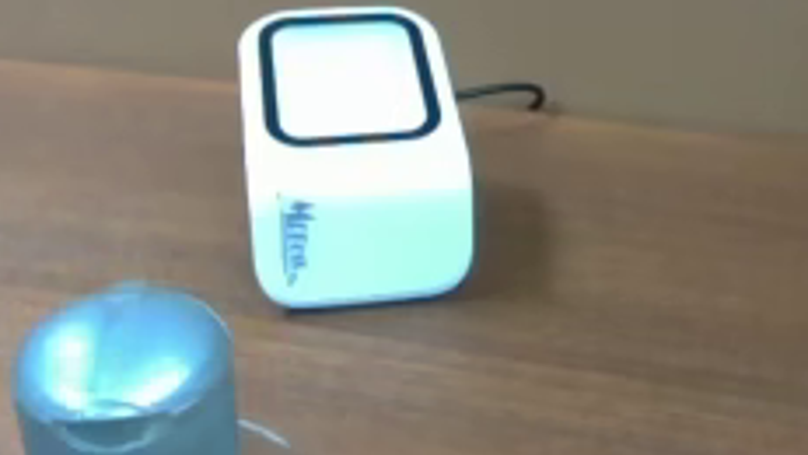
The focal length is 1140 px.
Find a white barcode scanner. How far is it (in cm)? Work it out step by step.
Position in the image: (355, 145)
Endpoints: (245, 164), (465, 147)
Size in the image = sqrt((465 - 245)^2 + (164 - 147)^2) = 221 px
Real size: about 9.0 cm
Distance from the camera = focal length * real size / size in the image = 1140 * 9.0 / 221 = 46.4 cm
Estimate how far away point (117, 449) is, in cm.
15.9
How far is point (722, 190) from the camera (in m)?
0.57
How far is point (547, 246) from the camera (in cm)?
51.8
